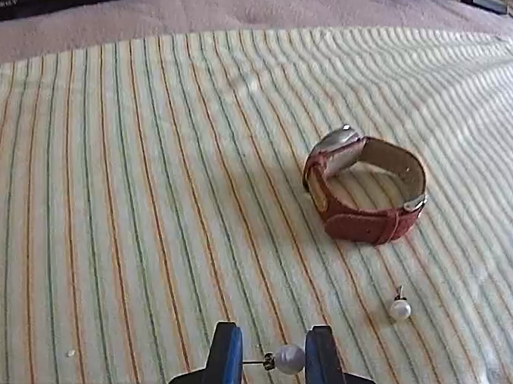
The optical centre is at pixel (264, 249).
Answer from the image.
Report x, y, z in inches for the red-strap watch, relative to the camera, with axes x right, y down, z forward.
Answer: (1.4, -1.4, 8.8)
